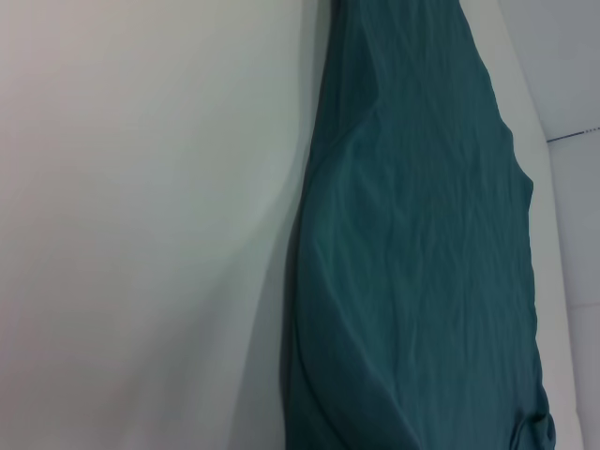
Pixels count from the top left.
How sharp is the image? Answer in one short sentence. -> The image is soft and slightly blurry, with little fine detail.
What's the z-distance of the spot at pixel (115, 415) from the camera, in inches? Use a full sentence. -> The camera sees the spot at pixel (115, 415) at a depth of 6.3 inches.
I want to know how far the table @ (142, 235) is from the camera. In inches, please. Use a full sentence. -> The range from the camera to the table @ (142, 235) is 7.1 inches.
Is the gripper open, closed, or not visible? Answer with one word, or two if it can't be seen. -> Not visible
Checking: how far is the shirt @ (422, 263) from my camera right now, in inches? Use a full sentence. -> Relative to the camera, the shirt @ (422, 263) sits at a depth of 15.6 inches.
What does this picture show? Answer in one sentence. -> A dark teal piece of fabric, possibly a garment, lies wrinkled and partly folded on a pale, smooth surface.
Give me the depth of the spot at pixel (563, 248). In inches, please. Use a full sentence. -> The distance between the camera and the spot at pixel (563, 248) comes out to 42.1 inches.
